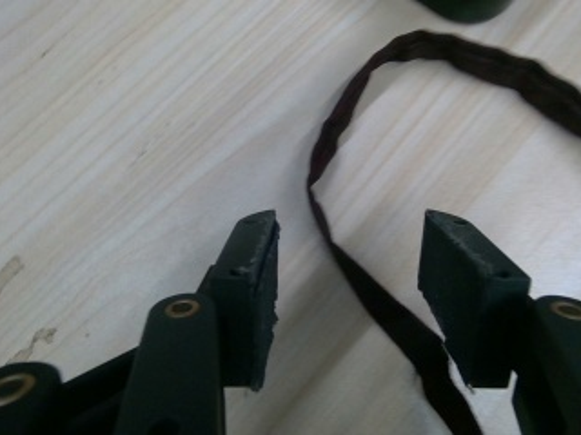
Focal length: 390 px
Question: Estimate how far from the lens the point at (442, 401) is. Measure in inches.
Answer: 4.5 inches

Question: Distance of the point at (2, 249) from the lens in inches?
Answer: 5.5 inches

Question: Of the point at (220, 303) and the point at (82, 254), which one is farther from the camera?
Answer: the point at (82, 254)

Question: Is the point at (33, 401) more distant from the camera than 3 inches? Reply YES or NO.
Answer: NO

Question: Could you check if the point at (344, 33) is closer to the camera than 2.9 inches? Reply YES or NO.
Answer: NO

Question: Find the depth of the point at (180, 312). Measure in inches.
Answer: 2.7 inches

